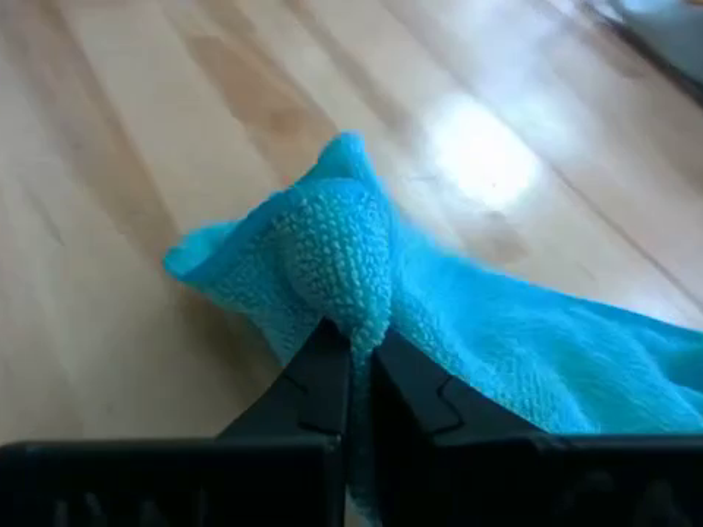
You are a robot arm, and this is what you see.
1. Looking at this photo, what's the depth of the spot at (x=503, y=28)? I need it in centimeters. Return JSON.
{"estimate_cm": 33}
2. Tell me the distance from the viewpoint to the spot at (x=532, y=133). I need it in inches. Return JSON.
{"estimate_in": 10}
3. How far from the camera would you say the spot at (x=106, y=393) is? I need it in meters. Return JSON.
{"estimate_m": 0.12}
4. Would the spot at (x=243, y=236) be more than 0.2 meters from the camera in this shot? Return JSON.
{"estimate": false}
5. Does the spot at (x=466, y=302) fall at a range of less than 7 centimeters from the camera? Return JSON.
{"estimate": false}
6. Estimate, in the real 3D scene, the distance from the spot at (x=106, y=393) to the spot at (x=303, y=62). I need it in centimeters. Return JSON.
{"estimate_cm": 18}
